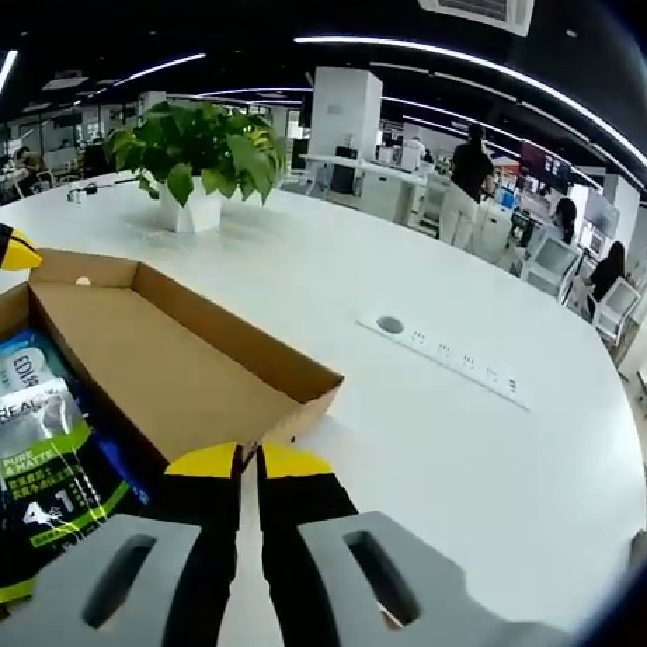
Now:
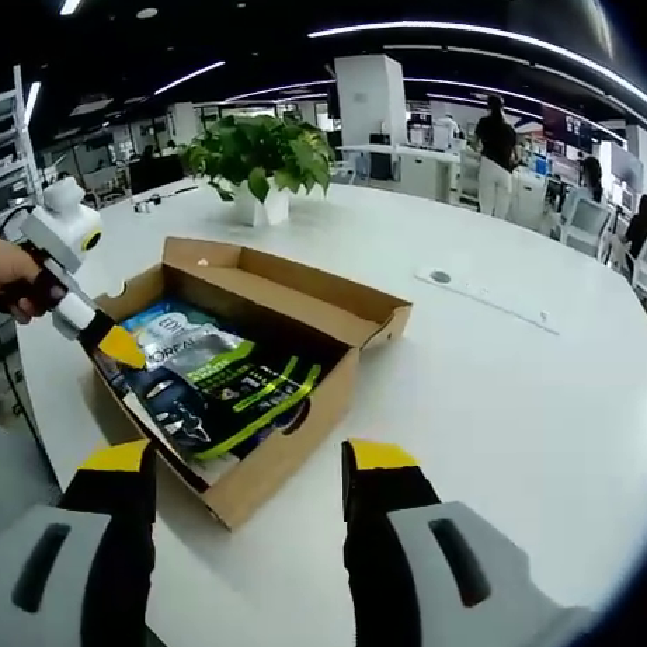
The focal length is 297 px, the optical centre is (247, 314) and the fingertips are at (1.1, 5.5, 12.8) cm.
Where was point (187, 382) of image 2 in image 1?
out of view
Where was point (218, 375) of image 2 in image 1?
[34, 474]
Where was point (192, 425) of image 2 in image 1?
out of view
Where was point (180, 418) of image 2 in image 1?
out of view
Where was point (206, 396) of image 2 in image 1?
[10, 508]
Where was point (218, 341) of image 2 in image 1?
[57, 411]
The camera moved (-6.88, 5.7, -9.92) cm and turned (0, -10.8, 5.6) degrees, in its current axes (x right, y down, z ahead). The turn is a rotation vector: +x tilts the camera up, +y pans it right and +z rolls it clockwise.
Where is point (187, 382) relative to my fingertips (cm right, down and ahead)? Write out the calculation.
Match in image 1: out of view, so can't triangulate
Depth: about 23.9 cm
Right of the camera: about -5.0 cm
Down from the camera: about 5.6 cm
Offset = (right, down, depth) - fingertips = (-5.0, 5.6, 23.9) - (1.1, 5.5, 12.8) = (-6.1, 0.1, 11.1) cm
Between the fingers? no
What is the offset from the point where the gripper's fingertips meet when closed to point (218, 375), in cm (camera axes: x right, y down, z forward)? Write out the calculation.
Match in image 1: (34, 474)
Lens distortion: too large to triangulate
Depth: about 24.7 cm
Right of the camera = (x - centre x) * depth / focal length = (218 - 247) * 24.7 / 297 = -2.4 cm
Down from the camera = (y - centre y) * depth / focal length = (375 - 314) * 24.7 / 297 = 5.1 cm
Offset = (right, down, depth) - fingertips = (-2.4, 5.1, 24.7) - (1.1, 5.5, 12.8) = (-3.5, -0.4, 11.9) cm
Between the fingers? no
